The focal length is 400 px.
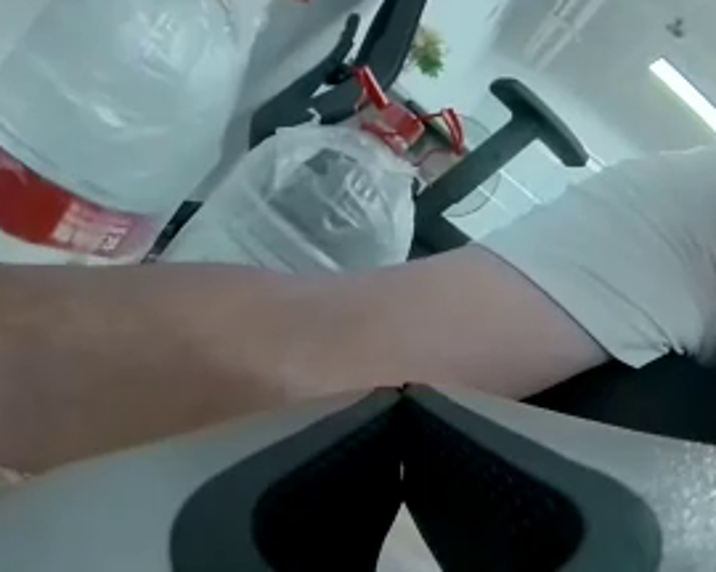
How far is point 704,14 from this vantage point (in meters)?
2.05

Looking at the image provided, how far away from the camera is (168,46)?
0.834ft

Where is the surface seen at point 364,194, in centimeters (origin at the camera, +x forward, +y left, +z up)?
(43.4, -0.6, 10.0)

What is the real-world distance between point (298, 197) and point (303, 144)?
60mm

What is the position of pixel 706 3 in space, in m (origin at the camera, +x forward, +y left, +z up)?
(1.965, -2.816, 2.123)

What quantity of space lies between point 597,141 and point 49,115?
4.75 metres

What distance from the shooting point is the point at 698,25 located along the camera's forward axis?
2146 mm

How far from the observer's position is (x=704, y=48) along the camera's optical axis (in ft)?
7.56

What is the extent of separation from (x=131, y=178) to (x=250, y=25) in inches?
6.94

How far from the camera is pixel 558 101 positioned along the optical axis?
3752mm

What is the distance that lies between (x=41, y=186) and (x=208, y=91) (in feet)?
0.50

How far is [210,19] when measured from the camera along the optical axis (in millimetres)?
275

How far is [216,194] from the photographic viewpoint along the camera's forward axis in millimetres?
472

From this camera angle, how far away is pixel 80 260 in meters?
0.32

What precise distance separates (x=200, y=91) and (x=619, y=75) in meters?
4.34

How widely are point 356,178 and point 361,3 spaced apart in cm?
85.5

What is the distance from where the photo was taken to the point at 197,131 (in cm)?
32.1

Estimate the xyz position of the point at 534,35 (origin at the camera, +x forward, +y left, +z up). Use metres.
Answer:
(3.279, -1.791, 2.500)
